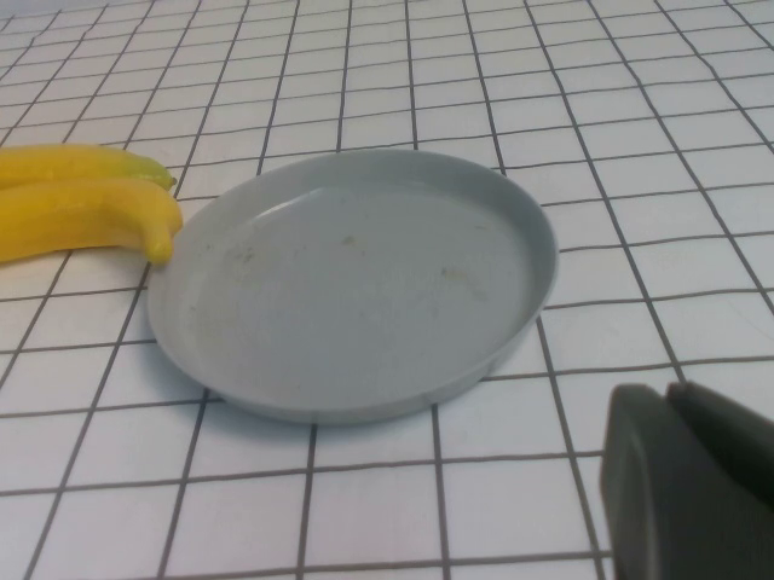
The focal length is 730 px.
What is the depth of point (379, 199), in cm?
40.9
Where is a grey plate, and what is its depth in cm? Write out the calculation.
Position in the image: (350, 278)
Opposite edges: (148, 316), (558, 258)
Size in the image = sqrt((558 - 148)^2 + (316 - 258)^2) = 414 px
True size: about 18.7 cm
Distance from the camera = focal length * true size / size in the image = 730 * 18.7 / 414 = 33.0 cm
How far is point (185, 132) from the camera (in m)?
0.51
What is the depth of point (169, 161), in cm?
47.9
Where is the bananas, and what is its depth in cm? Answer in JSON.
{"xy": [71, 201], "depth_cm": 38.6}
